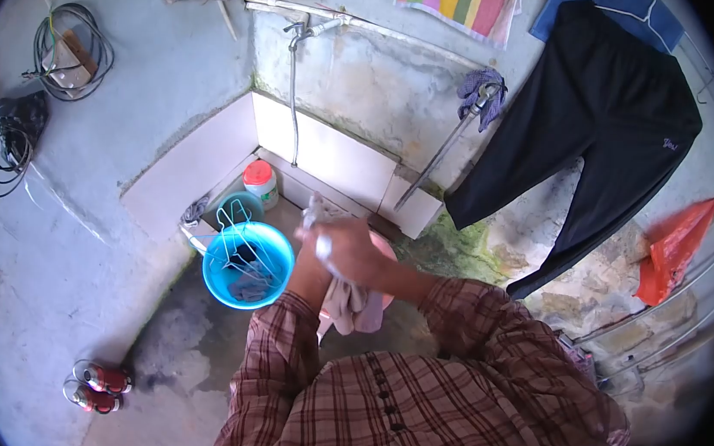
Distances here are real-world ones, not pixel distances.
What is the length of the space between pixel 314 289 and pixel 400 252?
1.190 m

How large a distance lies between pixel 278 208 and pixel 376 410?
55.52 inches

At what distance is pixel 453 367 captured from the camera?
0.267 m

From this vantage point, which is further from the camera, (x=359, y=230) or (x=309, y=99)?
(x=309, y=99)

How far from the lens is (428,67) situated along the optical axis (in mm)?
711

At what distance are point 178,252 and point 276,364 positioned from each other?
1226 millimetres

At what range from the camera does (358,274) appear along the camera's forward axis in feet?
1.150

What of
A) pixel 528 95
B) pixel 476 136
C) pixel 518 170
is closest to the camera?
pixel 528 95

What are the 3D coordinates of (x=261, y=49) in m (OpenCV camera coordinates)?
(-0.437, -0.809, 0.985)

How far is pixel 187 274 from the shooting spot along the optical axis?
1.299 metres

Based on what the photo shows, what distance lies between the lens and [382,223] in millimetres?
1325

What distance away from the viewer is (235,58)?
932 millimetres

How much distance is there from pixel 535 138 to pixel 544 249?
1.684 feet

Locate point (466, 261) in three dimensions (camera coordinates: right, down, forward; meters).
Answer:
(0.539, 0.188, 1.217)

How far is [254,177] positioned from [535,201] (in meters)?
1.274

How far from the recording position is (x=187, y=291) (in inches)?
49.81

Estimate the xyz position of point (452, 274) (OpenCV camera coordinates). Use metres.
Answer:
(0.513, 0.275, 1.352)

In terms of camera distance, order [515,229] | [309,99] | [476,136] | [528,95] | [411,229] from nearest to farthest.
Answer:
[528,95]
[476,136]
[515,229]
[309,99]
[411,229]

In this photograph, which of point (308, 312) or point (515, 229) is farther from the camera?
point (515, 229)

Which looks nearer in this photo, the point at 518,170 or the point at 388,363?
the point at 388,363

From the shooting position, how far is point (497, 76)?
54.0cm

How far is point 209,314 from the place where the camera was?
1.227m

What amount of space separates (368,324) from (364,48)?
0.894 meters
